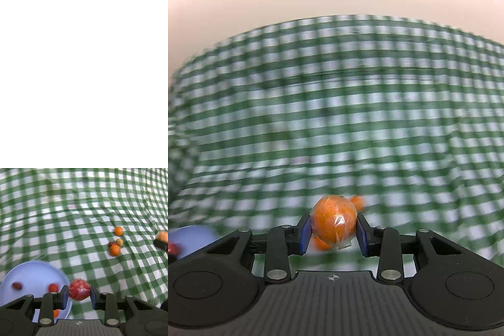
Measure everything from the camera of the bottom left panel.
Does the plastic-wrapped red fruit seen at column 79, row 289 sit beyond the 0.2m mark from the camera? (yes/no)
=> No
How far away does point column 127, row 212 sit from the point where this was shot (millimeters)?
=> 534mm
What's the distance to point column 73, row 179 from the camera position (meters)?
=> 0.465m
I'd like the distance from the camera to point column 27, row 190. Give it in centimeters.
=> 41.2cm
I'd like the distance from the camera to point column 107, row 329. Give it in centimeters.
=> 5.0cm
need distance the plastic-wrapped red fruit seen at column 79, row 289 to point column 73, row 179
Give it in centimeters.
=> 51.8cm
